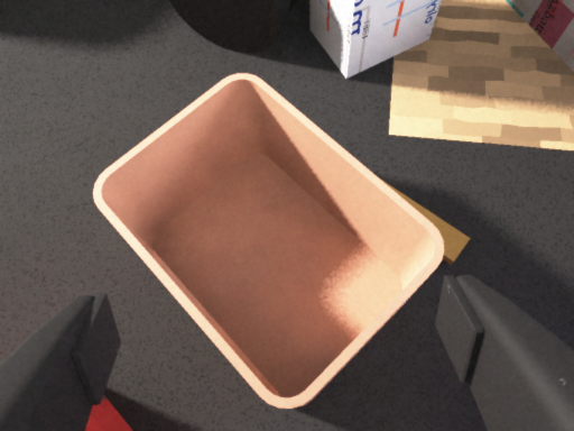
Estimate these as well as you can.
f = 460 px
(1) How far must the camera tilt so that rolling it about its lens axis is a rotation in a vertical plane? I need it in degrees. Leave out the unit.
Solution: 67
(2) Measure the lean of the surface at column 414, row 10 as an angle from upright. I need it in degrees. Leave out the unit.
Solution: 0
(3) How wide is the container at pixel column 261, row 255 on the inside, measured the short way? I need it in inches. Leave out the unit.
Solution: 2.9
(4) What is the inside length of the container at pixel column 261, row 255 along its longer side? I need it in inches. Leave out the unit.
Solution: 4.1
